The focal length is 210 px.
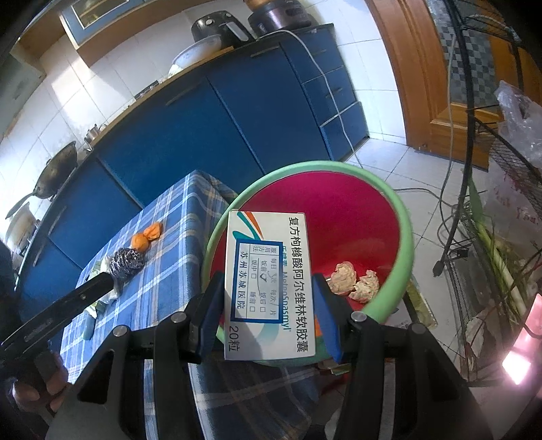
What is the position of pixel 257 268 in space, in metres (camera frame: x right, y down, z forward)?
(-0.006, 0.025, 0.115)

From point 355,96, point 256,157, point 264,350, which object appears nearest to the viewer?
point 264,350

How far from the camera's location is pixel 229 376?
0.538 ft

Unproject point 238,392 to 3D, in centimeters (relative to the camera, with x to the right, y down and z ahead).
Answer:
(-3.0, 16.6, 15.2)

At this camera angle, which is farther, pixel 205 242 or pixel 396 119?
pixel 396 119

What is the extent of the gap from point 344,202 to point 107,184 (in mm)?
720

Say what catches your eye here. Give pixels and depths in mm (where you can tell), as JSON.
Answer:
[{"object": "white cable", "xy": [334, 103]}, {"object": "red bin", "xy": [339, 210], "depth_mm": 295}, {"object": "white medicine box", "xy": [269, 284], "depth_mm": 111}]

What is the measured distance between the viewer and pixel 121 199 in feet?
1.952

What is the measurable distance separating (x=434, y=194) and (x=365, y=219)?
752 mm

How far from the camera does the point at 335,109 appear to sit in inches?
37.78

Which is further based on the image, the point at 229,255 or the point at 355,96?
the point at 355,96

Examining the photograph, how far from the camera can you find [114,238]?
1.481ft

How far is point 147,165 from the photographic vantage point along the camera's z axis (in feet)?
1.992

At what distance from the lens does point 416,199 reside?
0.738m

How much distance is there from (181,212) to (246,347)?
270 mm

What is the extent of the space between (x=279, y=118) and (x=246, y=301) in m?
0.869

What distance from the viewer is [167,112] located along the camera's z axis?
1.876 feet

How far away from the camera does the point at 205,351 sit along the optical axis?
6.9cm
